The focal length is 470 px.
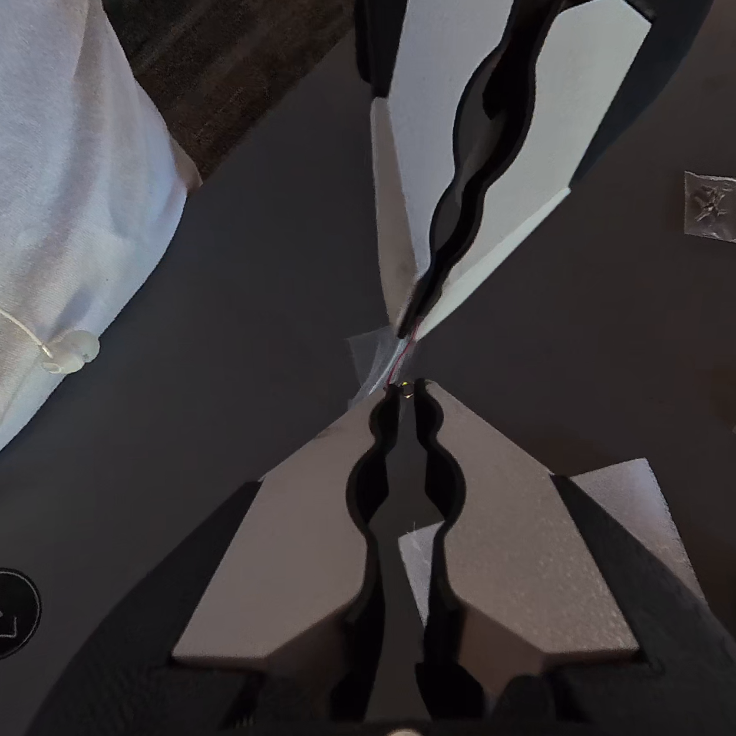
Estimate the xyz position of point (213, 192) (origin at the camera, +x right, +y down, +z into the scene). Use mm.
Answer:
(-75, -85, 260)

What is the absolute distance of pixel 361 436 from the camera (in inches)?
4.26

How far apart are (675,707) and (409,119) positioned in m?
0.133

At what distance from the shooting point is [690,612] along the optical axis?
6.1cm

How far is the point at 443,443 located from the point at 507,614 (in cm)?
4.5

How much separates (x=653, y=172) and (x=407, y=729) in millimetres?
298

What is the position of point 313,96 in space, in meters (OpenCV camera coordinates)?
(-0.027, -0.141, 0.279)

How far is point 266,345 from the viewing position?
0.233 meters

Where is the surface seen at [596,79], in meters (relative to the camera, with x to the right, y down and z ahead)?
(0.061, -0.074, 0.131)

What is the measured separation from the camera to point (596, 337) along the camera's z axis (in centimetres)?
22.9

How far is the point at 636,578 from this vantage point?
67mm

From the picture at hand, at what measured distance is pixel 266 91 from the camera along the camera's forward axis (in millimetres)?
1650

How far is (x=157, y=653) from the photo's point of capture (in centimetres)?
6.3

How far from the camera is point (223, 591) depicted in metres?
0.071

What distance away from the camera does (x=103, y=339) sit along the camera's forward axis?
0.772 ft
